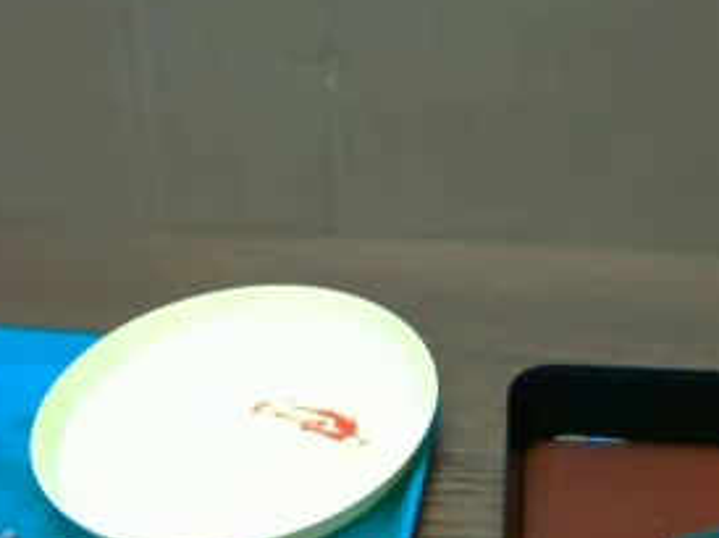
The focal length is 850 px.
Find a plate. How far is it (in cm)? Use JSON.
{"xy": [237, 418], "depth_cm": 41.3}
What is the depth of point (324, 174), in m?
0.644
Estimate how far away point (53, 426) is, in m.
0.393
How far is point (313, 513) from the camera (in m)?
0.355
